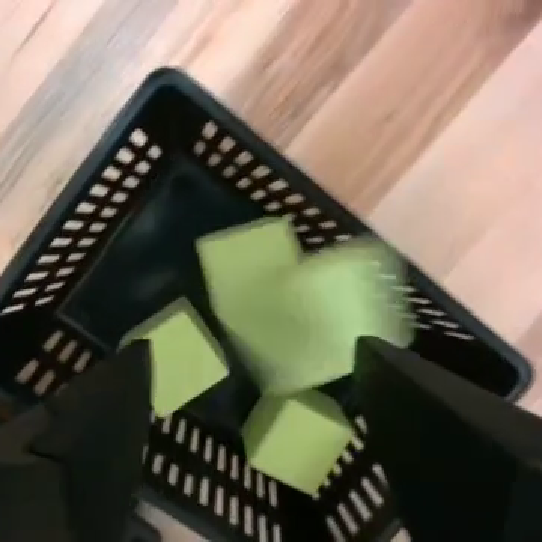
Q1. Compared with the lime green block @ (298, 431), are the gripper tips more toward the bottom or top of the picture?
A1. The gripper tips are closer to the top edge than the lime green block @ (298, 431).

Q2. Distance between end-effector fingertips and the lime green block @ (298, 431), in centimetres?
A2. It measures 9 cm.

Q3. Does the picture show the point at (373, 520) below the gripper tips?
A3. Yes.

